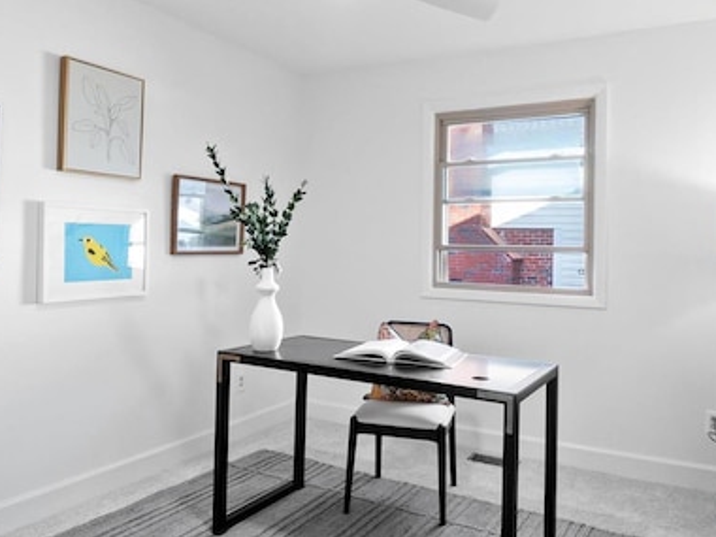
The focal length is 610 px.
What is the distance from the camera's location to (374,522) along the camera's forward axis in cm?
278

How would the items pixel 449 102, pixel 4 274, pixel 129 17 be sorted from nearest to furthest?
pixel 4 274
pixel 129 17
pixel 449 102

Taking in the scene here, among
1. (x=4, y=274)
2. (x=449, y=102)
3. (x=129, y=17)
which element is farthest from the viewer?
(x=449, y=102)

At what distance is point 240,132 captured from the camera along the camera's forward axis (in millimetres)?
3911

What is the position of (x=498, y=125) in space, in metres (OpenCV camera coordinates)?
(0.89, -0.91, 3.80)

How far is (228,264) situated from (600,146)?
7.63ft

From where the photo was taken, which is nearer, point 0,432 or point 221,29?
point 0,432

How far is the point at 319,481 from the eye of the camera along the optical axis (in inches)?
128

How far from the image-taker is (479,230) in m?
3.89

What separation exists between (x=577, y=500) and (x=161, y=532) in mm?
1975

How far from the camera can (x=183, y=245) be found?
3.54 meters

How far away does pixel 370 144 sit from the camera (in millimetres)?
4176

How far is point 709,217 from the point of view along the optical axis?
309cm

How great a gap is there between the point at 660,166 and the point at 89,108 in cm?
292

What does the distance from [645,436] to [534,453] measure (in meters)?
0.63

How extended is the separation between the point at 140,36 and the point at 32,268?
4.33ft

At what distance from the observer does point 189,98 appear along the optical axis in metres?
3.54

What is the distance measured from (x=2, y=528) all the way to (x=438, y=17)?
315cm

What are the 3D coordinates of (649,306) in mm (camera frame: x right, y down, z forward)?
(1594, 205, 3243)

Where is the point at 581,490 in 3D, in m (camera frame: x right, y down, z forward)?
(1.17, 1.16, 3.13)

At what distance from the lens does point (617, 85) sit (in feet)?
10.9

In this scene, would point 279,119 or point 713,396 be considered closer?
point 713,396
